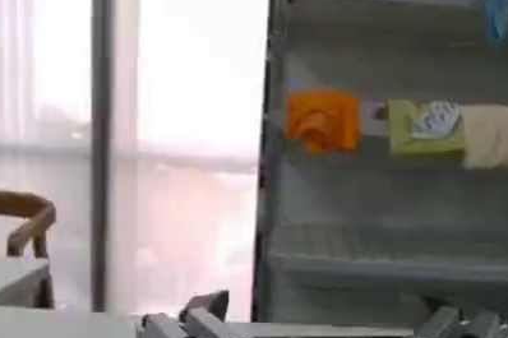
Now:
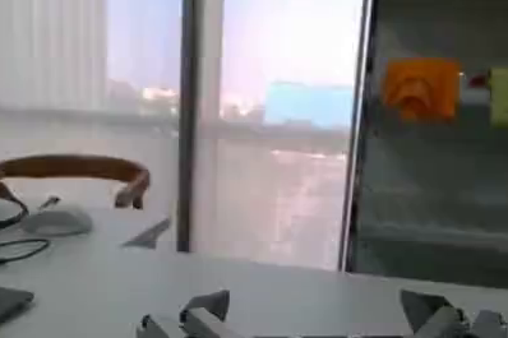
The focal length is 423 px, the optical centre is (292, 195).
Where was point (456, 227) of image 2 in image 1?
[364, 256]
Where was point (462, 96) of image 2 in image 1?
[362, 127]
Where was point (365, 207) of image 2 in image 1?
[278, 238]
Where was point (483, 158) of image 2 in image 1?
[393, 185]
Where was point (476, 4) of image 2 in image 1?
[380, 38]
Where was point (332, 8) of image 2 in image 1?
[246, 38]
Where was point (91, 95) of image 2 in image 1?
out of view
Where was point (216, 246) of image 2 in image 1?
[134, 282]
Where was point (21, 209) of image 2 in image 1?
out of view
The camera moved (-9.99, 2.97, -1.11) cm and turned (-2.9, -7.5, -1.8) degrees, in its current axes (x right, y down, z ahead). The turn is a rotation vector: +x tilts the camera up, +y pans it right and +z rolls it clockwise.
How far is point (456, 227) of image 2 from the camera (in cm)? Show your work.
In image 1: (364, 256)
Lens distortion: small
Without the rotation = (364, 256) rotated by (2.9, 7.5, 1.8) degrees = (420, 239)
Shift in x = 420 - 456 = -36 px
Pixels from centre = 420 - 292 = 128 px
Depth = (focal length * move right - pixels from centre * move ahead) / shift = (423 * (-9.99) - 128 * (-1.11)) / (-36) = (-4225.77 - (-142.08)) / (-36) = -4083.69 / (-36) = 113.4 cm
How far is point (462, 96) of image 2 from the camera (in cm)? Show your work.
In image 1: (362, 127)
Lens distortion: small
Without the rotation = (362, 127) rotated by (2.9, 7.5, 1.8) degrees = (424, 106)
Shift in x = 424 - 462 = -38 px
Pixels from centre = 424 - 292 = 132 px
Depth = (focal length * move right - pixels from centre * move ahead) / shift = (423 * (-9.99) - 132 * (-1.11)) / (-38) = (-4225.77 - (-146.52)) / (-38) = -4079.25 / (-38) = 107.3 cm
